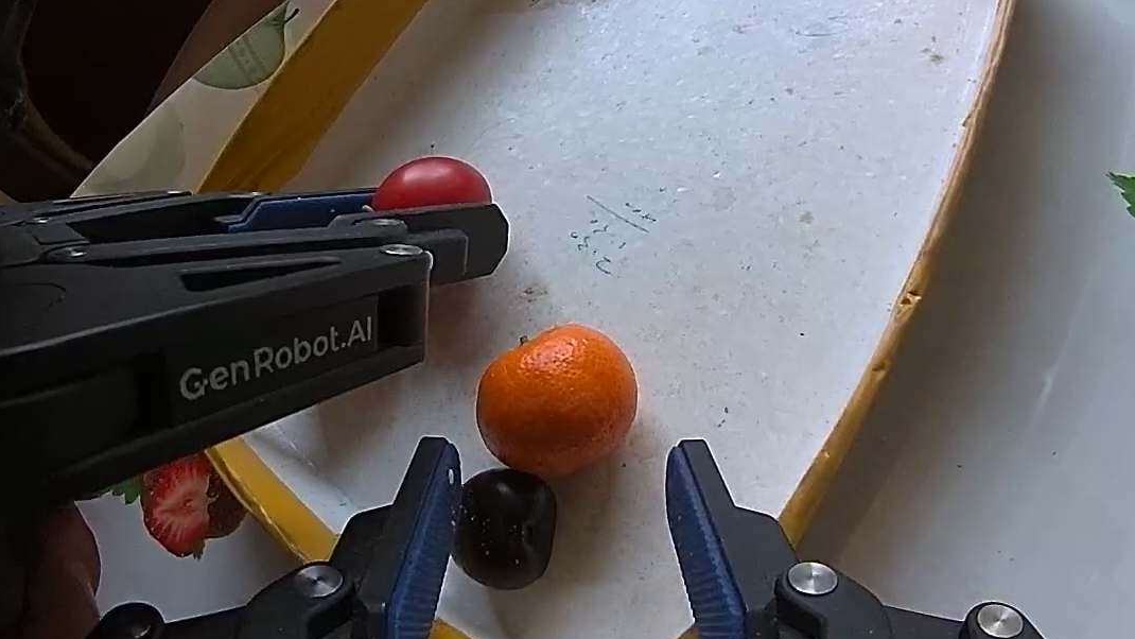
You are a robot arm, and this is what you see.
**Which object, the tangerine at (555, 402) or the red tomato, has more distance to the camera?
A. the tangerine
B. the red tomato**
B

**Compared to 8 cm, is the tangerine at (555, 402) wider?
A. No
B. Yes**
A

